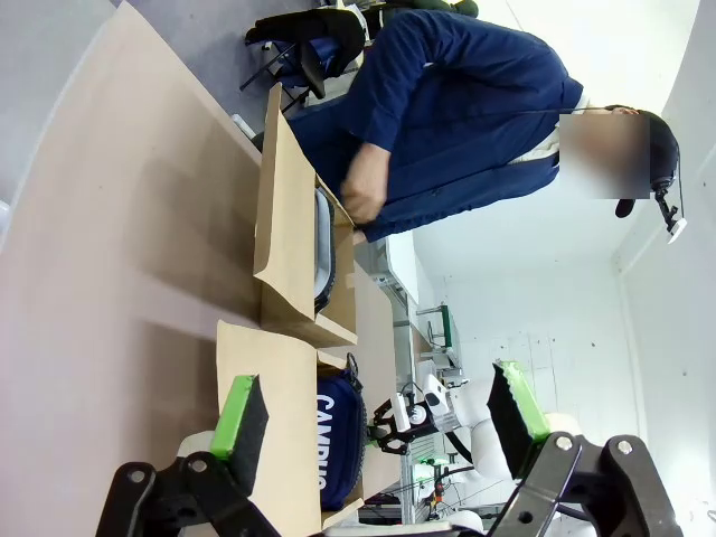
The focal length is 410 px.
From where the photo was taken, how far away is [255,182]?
0.598 meters

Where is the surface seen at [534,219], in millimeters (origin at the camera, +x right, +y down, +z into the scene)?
(1608, -498, 3441)

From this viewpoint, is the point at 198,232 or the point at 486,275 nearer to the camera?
the point at 198,232

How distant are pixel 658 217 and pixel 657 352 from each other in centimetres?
111.8

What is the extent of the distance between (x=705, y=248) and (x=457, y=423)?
2.502 m

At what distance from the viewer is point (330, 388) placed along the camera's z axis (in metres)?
0.604

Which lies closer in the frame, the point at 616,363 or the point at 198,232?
the point at 198,232

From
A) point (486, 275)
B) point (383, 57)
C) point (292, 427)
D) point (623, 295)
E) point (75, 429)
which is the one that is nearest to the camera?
point (75, 429)

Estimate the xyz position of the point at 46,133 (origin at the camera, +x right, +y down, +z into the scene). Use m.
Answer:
(-0.262, -0.119, 0.255)

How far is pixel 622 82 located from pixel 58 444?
3391 millimetres

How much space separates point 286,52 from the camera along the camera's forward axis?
86.28 inches

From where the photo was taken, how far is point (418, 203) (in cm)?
84.8

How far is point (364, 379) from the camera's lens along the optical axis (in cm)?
95.6

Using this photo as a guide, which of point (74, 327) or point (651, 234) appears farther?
point (651, 234)

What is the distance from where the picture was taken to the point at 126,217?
1.140 ft

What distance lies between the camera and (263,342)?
40.6 centimetres

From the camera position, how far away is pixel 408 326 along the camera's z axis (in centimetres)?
249.4

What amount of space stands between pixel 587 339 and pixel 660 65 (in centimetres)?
253.8

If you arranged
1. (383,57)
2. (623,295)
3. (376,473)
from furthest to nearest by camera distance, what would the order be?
1. (623,295)
2. (376,473)
3. (383,57)

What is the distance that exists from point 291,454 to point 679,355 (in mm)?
3150

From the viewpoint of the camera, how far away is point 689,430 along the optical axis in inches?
79.41

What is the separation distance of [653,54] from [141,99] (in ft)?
10.403

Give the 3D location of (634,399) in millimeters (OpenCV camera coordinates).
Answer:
(2522, 1142, 2963)
